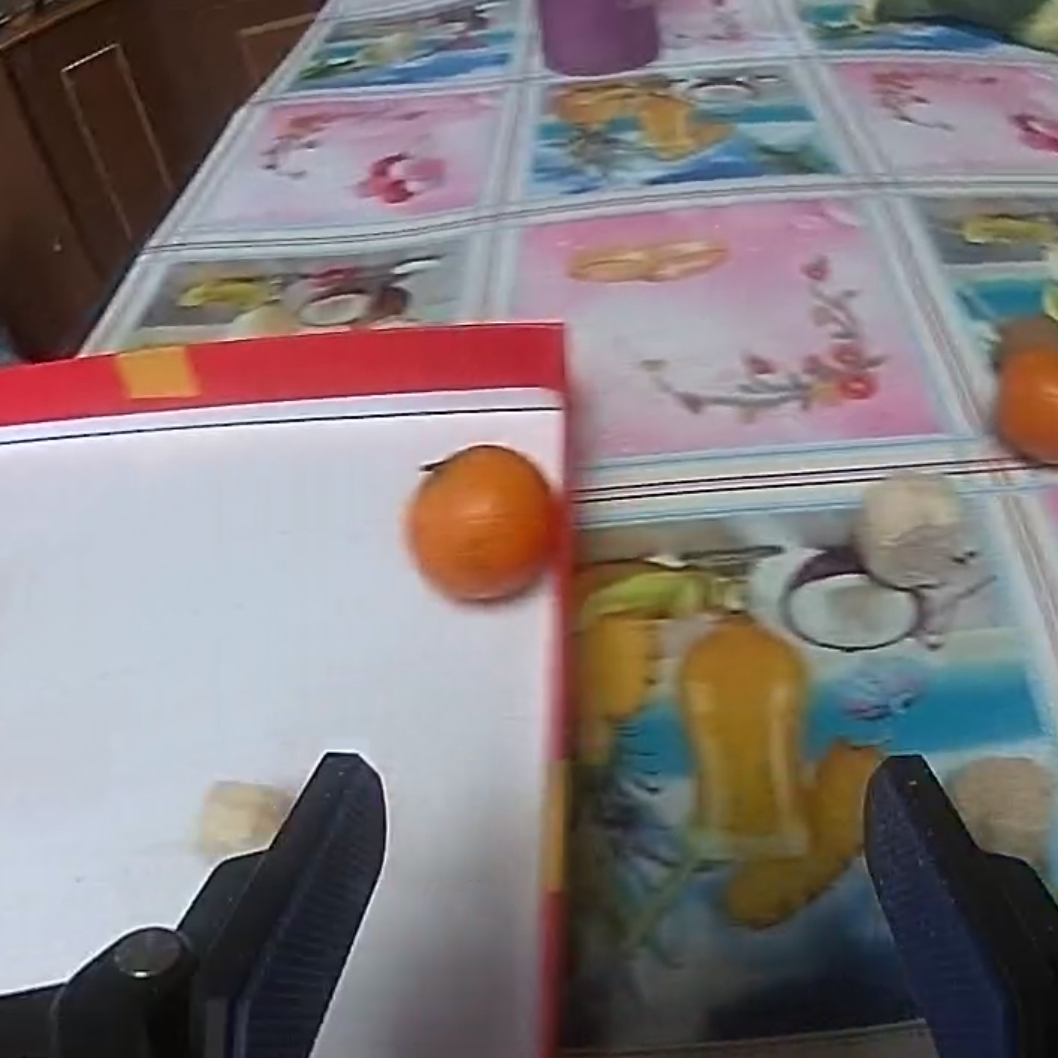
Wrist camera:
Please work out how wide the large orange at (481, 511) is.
The large orange at (481, 511): about 3.4 centimetres.
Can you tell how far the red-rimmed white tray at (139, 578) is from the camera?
Looks like 22.2 centimetres.
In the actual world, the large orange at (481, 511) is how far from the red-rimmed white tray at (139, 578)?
About 10.3 centimetres, straight-line.
